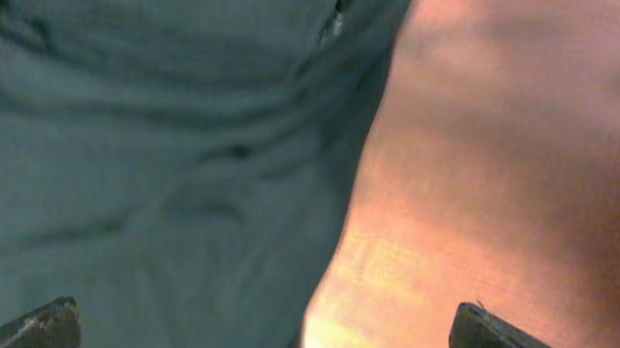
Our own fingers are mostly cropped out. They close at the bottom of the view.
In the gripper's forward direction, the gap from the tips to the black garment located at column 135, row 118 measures 0.206 metres.
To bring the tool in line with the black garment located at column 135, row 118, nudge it left.
